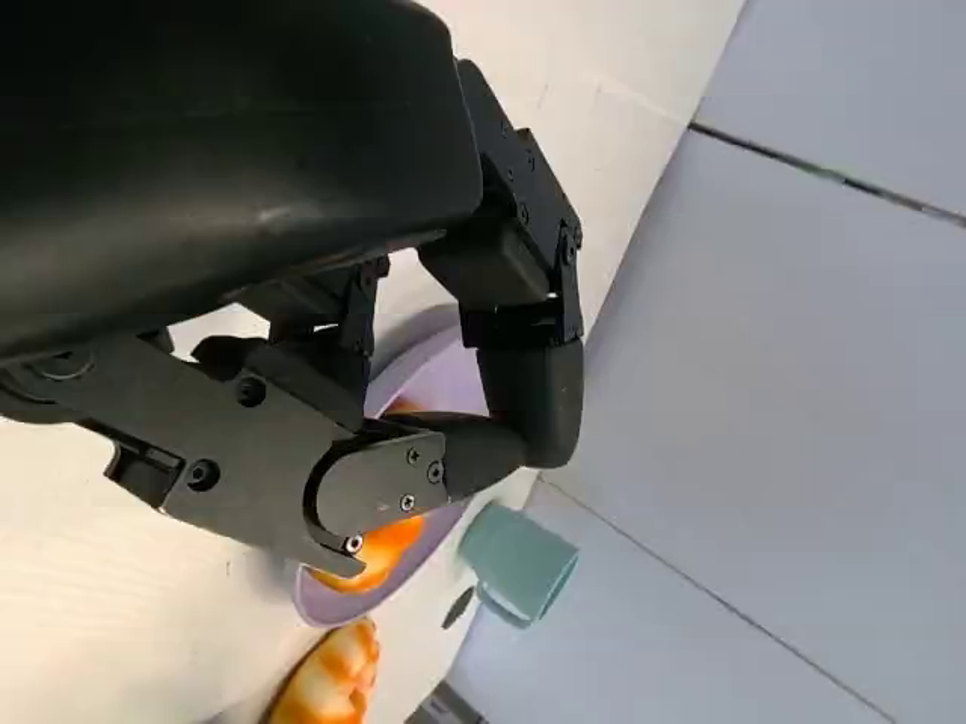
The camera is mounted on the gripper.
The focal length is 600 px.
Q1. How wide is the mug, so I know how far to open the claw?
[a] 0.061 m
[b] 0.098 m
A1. b

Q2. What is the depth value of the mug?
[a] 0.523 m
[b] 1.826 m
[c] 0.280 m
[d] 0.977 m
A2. a

